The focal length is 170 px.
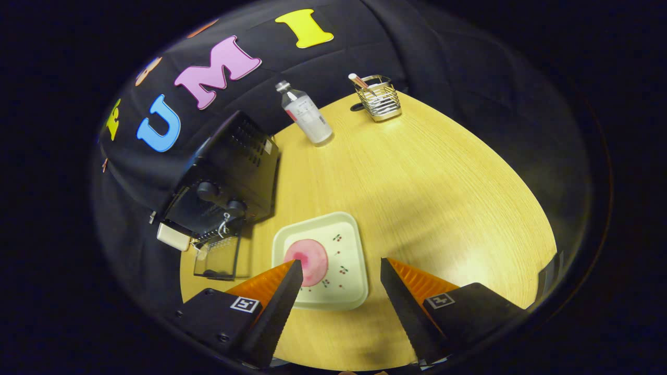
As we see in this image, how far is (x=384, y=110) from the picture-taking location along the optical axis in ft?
1.05

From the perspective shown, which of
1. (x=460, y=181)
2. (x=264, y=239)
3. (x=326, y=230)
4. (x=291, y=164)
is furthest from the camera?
(x=291, y=164)

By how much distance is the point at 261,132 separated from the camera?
1.267ft

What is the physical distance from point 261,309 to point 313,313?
0.17 meters

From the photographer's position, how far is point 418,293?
0.08 metres

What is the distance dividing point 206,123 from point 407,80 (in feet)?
3.21

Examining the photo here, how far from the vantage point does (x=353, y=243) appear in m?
0.22

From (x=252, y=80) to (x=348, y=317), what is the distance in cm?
84.5

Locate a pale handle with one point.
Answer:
[173, 236]

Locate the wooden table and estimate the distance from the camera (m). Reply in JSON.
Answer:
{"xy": [427, 183], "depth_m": 0.217}

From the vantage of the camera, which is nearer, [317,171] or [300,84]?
[317,171]

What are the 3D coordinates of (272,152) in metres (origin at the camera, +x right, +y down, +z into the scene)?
(-0.170, -0.125, 0.408)

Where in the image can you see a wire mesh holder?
[380,98]

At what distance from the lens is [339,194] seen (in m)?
0.28

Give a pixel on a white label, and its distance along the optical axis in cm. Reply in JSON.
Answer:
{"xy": [306, 113], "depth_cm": 31.3}

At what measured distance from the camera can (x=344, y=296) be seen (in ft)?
0.60

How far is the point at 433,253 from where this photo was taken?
16.5 centimetres

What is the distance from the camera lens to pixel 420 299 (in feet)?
0.23

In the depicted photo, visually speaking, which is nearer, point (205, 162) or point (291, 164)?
point (205, 162)

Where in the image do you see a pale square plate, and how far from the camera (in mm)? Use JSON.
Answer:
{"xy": [347, 245], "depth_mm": 223}

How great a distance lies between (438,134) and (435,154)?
59 millimetres

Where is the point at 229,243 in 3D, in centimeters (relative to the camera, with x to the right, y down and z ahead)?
(-27.9, 14.4, 35.4)

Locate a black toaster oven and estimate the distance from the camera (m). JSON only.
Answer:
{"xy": [230, 172], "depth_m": 0.240}
